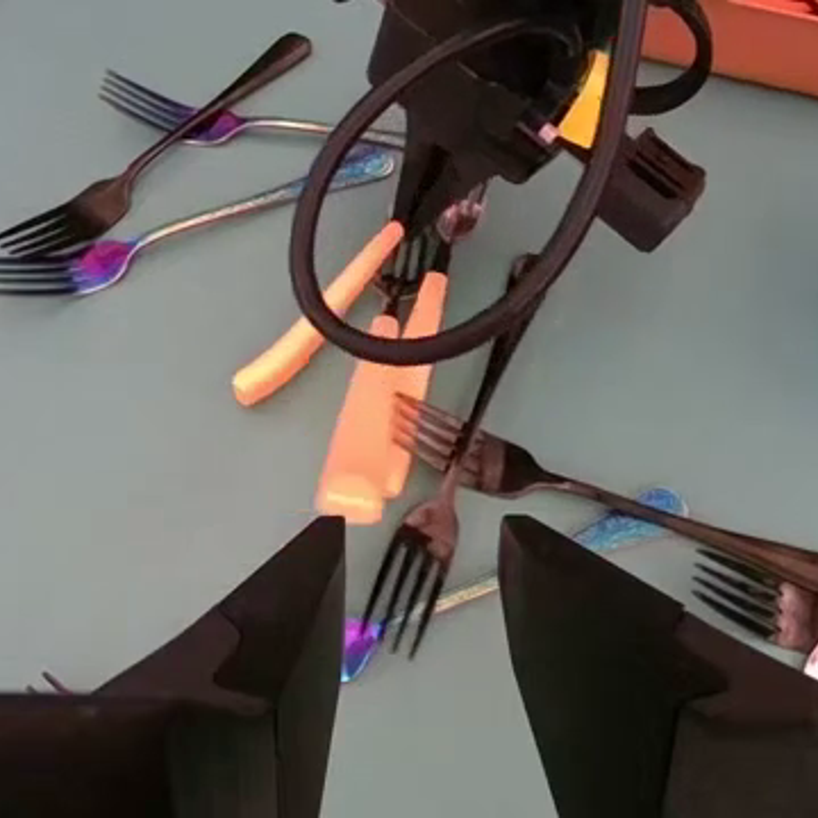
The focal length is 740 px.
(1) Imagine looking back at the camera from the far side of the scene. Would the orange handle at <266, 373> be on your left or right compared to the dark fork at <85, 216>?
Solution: left
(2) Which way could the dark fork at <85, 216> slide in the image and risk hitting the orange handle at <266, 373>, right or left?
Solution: right
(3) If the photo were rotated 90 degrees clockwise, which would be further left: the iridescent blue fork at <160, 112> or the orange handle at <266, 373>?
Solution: the orange handle
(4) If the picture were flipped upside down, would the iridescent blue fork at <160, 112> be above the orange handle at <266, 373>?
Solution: no
